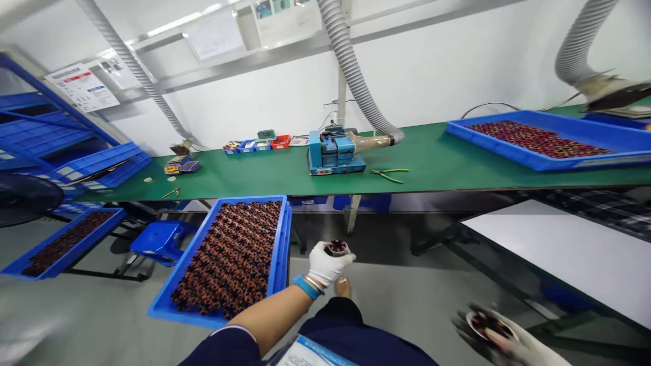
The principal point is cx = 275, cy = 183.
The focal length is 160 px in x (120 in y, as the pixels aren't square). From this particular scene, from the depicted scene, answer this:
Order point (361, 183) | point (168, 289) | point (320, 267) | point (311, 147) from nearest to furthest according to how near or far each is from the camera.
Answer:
point (320, 267), point (168, 289), point (311, 147), point (361, 183)

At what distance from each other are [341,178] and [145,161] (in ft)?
6.303

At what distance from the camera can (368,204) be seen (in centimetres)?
124.5

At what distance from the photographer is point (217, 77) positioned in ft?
3.442

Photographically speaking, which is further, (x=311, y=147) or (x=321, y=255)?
(x=311, y=147)

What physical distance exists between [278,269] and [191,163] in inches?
46.97

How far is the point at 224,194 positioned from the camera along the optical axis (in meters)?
1.464

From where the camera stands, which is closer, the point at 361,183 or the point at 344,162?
the point at 344,162

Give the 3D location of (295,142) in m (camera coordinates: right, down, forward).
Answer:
(0.160, -0.432, 1.280)

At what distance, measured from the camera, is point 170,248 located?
1.184 metres

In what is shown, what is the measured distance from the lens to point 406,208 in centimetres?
122.7

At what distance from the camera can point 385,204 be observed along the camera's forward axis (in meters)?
1.230

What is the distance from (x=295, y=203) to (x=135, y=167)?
63.17 inches

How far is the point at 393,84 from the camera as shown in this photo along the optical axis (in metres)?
1.687

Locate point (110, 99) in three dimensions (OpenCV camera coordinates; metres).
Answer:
(-1.122, -0.755, 1.092)

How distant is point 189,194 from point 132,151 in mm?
806

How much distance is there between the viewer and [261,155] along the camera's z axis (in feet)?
4.303

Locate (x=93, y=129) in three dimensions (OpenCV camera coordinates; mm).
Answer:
(-1692, -675, 1498)

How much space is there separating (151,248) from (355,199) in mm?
1470

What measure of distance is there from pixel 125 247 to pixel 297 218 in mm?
1929

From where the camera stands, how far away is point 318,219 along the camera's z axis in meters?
1.574

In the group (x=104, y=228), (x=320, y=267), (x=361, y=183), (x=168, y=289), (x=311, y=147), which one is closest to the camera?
(x=320, y=267)

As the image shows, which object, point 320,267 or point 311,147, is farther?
point 311,147
